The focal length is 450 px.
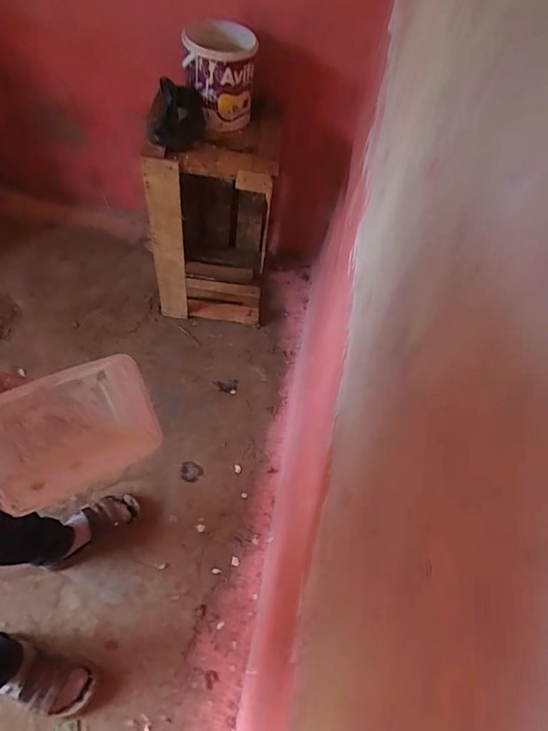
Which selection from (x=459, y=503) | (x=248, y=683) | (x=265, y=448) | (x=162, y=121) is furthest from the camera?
(x=265, y=448)

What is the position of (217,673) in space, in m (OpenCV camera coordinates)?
(-0.129, 0.709, 1.037)

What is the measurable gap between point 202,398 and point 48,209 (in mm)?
1110

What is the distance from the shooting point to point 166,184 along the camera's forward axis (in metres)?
1.15

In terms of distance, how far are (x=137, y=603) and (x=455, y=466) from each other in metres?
0.96

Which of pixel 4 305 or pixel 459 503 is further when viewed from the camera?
pixel 4 305

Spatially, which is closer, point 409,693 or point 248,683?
point 409,693

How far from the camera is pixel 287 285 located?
5.785 feet

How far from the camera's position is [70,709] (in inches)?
37.78

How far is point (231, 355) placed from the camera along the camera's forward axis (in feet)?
5.03

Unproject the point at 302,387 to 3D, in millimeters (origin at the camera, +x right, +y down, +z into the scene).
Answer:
(94, 71, 1464)

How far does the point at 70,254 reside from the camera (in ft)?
5.56

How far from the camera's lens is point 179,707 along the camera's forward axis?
99.9 cm

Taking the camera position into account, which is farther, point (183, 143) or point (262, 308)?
point (262, 308)

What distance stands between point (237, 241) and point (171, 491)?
1.00 meters

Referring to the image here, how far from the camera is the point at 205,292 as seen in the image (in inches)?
65.73

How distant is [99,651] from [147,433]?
80.7cm

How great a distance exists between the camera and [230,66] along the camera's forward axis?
1.11 m

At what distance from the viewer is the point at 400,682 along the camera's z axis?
0.50 meters

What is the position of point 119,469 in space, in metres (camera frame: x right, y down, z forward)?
(-0.179, 0.120, 0.520)

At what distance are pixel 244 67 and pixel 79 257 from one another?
0.94 metres

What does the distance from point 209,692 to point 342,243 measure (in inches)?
43.20

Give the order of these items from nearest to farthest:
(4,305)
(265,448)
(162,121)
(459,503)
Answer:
(459,503), (162,121), (265,448), (4,305)
